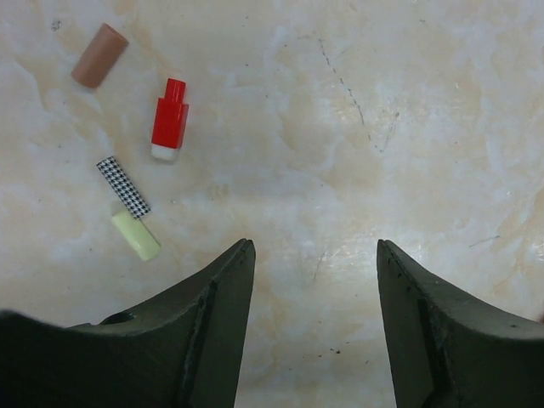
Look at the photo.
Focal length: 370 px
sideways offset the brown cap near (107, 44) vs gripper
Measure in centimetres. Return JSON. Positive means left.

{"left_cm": 10.0}

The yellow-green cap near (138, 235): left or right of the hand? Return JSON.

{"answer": "left"}

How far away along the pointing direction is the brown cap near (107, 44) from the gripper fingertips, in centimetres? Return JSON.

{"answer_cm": 9.0}

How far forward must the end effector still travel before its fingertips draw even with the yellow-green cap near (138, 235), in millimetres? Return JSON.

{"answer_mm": 35}

